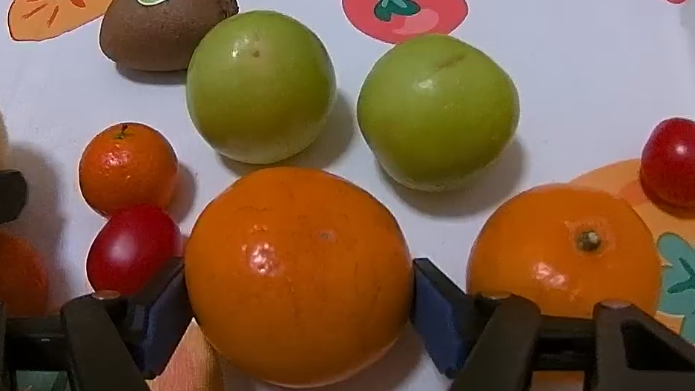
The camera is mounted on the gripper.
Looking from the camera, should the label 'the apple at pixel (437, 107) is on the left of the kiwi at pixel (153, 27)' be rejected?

Yes.

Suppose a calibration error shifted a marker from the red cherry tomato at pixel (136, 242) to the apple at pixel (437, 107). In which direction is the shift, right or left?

Right.

